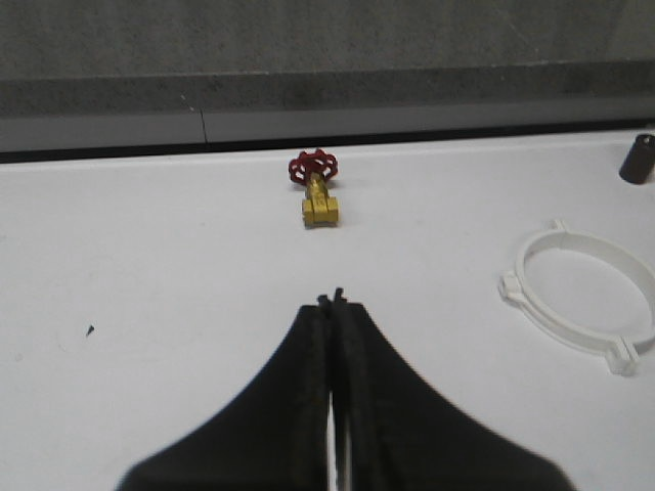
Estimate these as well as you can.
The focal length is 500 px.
Looking through the camera, the spot at pixel (54,192) is about 516 mm away.
How much farther the spot at pixel (570,60) is than the spot at pixel (622,353) from the camera: 175 mm.
The distance between the camera and the spot at pixel (140,318) comes out to 407 mm.
Relative to the camera, the spot at pixel (395,197) sits at a depth of 529 mm.
The spot at pixel (20,195) lies at a distance from the spot at pixel (166,166) of about 143 mm.
